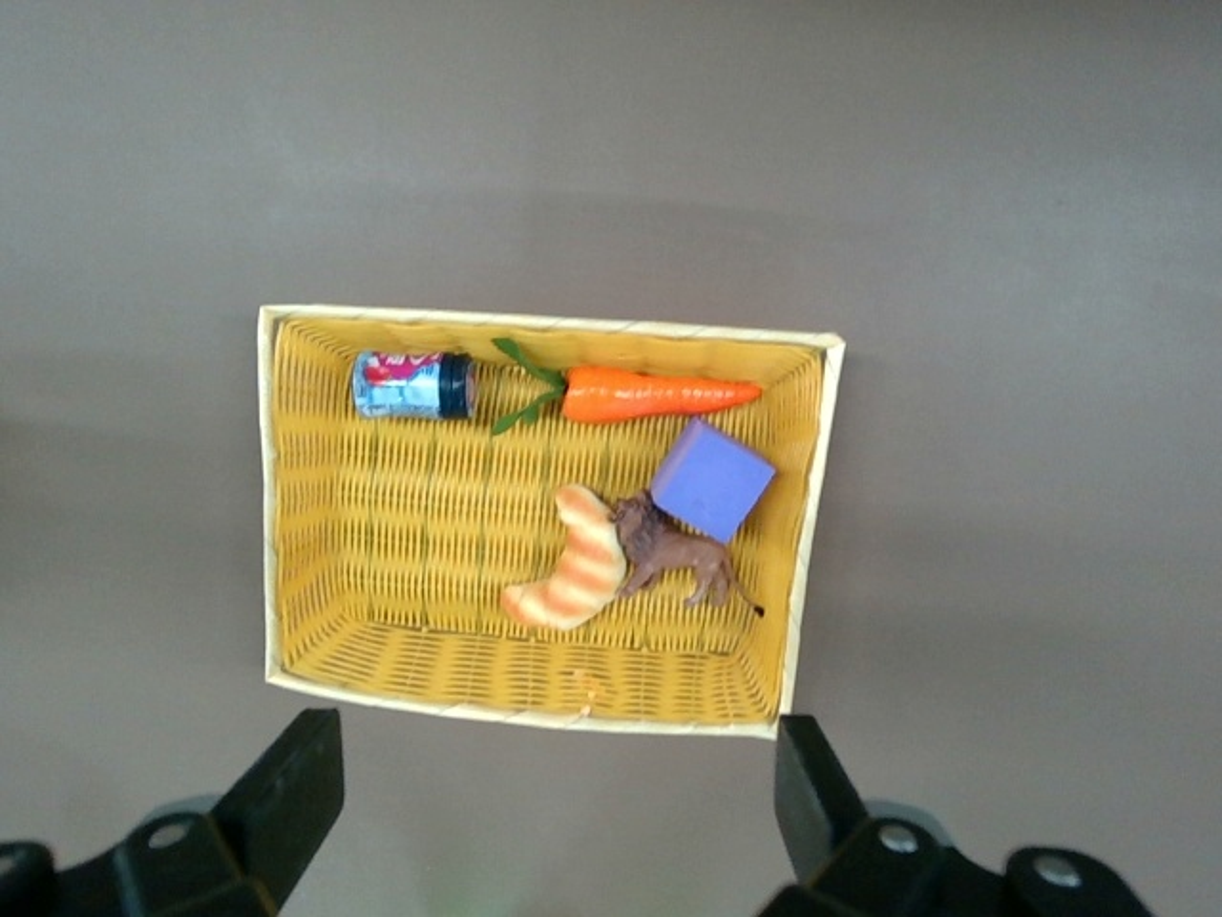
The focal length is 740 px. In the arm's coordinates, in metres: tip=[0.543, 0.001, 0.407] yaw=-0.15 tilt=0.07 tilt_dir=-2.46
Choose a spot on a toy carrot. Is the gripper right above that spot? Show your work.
Toy carrot: pixel (600, 392)
Going straight down, the gripper lands at: (620, 452)
Error right in the picture: about -0.012 m
Error up in the picture: about 0.048 m
Picture right, in the arm's axes = (cos(yaw), sin(yaw)) = (cos(-0.15), sin(-0.15)) = (0.989, -0.149)
Picture up, in the arm's axes = (-sin(yaw), cos(yaw)) = (0.149, 0.989)
Move = error right * picture right + error up * picture up = -0.012 * (0.989, -0.149) + 0.048 * (0.149, 0.989) = (-0.005, 0.049) m
Target = tip + move = (0.543, 0.001) + (-0.005, 0.049) = (0.538, 0.050) m
Distance to move = sqrt((-0.005)^2 + 0.049^2) = 0.049 m
Lined up (within 0.02 m)? 0.049 >= 0.02, so no
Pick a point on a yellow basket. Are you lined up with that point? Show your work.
Yellow basket: pixel (401, 524)
Going straight down, the gripper lands at: (620, 452)
Error right in the picture: about -0.172 m
Error up in the picture: about -0.056 m
Picture right, in the arm's axes = (cos(yaw), sin(yaw)) = (cos(-0.15), sin(-0.15)) = (0.989, -0.149)
Picture up, in the arm's axes = (-sin(yaw), cos(yaw)) = (0.149, 0.989)
Move = error right * picture right + error up * picture up = -0.172 * (0.989, -0.149) + (-0.056) * (0.149, 0.989) = (-0.178, -0.030) m
Target = tip + move = (0.543, 0.001) + (-0.178, -0.030) = (0.365, -0.029) m
Distance to move = sqrt((-0.178)^2 + (-0.030)^2) = 0.181 m
Lined up (within 0.02 m)? 0.181 >= 0.02, so no
